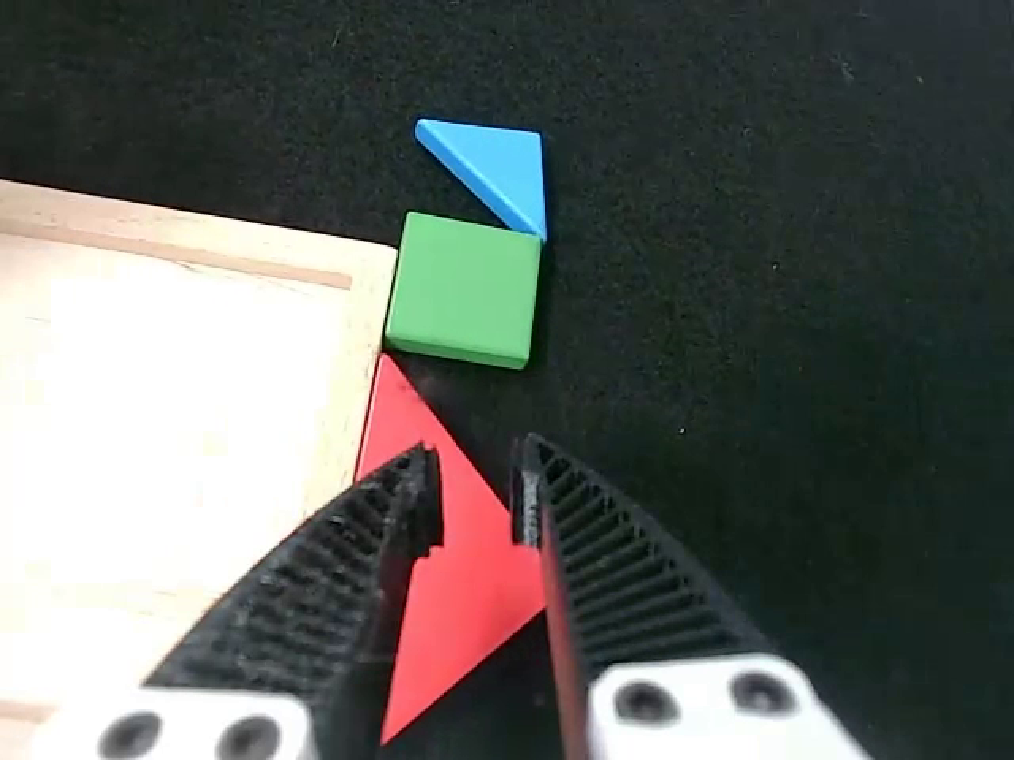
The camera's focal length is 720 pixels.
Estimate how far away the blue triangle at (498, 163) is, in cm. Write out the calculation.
Actual size ≈ 2.4 cm
Edges: (471, 192), (529, 132)
Size in pixels = √((529 - 471)² + (192 - 132)²) = 83 px
Distance from the camera = focal length × actual size / size in pixels = 720 × 2.4 / 83 = 20.8 cm
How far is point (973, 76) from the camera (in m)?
0.24
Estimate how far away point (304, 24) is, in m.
0.21
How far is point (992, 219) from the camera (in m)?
0.22
